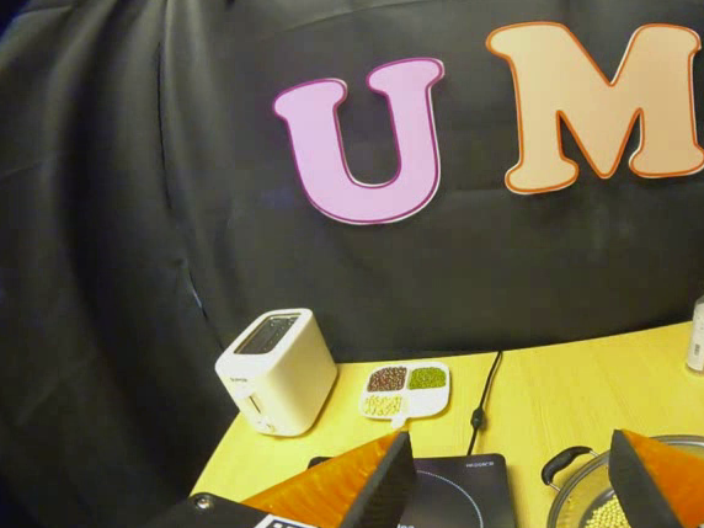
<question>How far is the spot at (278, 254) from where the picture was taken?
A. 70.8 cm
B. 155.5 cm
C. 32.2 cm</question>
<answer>A.</answer>
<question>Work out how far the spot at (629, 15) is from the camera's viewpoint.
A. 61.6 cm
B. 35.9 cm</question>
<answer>B.</answer>
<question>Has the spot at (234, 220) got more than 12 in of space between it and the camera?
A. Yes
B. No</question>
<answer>A.</answer>
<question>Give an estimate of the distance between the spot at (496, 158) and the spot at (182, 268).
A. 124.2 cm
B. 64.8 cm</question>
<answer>B.</answer>
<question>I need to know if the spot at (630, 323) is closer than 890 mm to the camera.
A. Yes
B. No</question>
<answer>A.</answer>
